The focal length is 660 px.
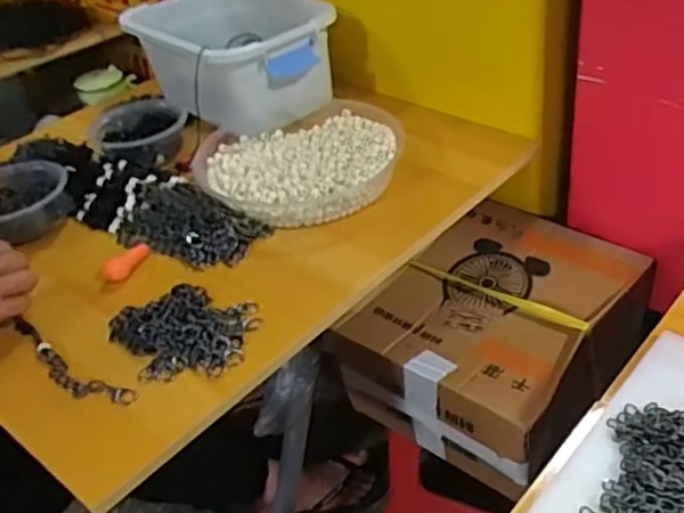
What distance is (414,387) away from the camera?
0.74 metres

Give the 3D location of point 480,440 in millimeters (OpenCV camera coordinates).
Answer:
(154, 204, 708)

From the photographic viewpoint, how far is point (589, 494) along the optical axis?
453 millimetres

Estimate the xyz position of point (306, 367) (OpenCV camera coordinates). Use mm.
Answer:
(-43, 146, 880)

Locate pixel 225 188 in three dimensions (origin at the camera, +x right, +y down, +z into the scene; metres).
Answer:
(-0.126, -0.075, 0.797)

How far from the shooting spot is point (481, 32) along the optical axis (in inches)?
31.17

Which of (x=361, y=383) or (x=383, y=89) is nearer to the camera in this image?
(x=361, y=383)

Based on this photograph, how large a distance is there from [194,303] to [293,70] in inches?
15.58

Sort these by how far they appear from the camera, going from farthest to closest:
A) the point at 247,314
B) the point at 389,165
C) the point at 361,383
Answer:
the point at 361,383
the point at 389,165
the point at 247,314

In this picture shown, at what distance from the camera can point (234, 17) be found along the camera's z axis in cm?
113.1

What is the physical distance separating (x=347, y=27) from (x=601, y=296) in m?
0.52

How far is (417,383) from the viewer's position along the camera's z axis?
0.73m

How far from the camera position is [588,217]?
82.3 centimetres

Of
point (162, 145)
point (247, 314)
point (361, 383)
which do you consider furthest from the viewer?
point (162, 145)

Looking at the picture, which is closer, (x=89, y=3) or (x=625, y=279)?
(x=625, y=279)

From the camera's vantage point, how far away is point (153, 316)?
26.02 inches

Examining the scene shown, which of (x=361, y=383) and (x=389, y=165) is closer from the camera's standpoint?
(x=389, y=165)

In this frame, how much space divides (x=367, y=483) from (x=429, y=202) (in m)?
0.56

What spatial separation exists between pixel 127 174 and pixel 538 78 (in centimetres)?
50.8

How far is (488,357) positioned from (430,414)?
0.316 ft

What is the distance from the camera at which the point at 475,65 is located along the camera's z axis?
82.1cm

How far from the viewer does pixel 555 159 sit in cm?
89.9

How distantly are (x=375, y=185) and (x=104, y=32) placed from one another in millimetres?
1133
